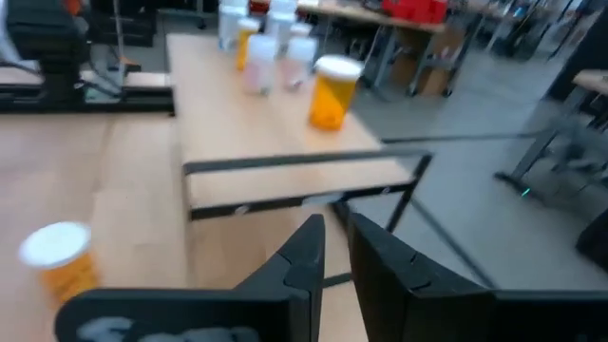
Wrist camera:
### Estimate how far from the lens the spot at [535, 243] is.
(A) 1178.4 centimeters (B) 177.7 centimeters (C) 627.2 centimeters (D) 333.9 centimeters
(B) 177.7 centimeters

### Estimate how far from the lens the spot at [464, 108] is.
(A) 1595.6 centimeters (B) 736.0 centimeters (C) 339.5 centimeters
(C) 339.5 centimeters

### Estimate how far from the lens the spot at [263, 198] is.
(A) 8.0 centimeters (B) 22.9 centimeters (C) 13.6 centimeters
(B) 22.9 centimeters

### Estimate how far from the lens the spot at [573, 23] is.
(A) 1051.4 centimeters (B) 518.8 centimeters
(B) 518.8 centimeters

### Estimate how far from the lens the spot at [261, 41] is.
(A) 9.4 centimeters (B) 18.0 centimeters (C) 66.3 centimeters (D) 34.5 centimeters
(D) 34.5 centimeters

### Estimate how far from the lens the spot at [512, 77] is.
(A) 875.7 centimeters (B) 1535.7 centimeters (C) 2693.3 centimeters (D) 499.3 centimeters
(D) 499.3 centimeters

